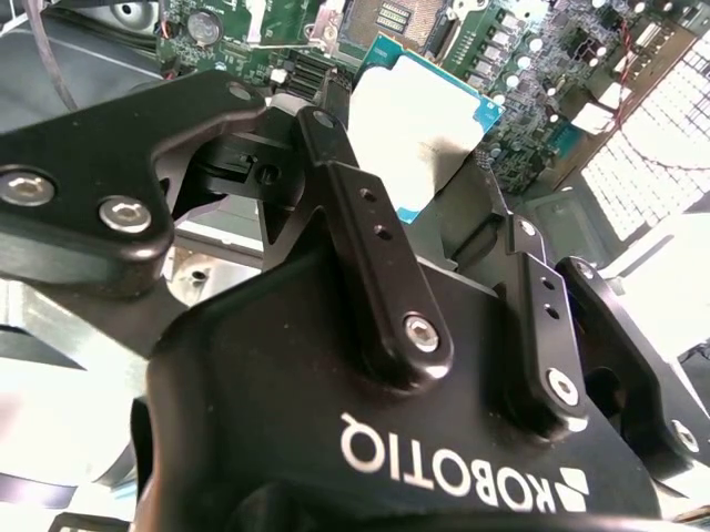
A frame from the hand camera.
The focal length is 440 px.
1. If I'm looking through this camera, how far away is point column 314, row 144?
Roughly 0.092m.
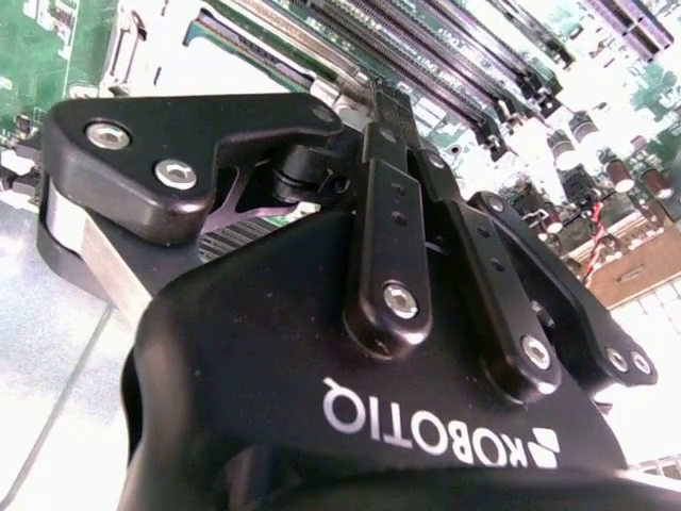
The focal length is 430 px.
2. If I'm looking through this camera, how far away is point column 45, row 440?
Roughly 0.145m.
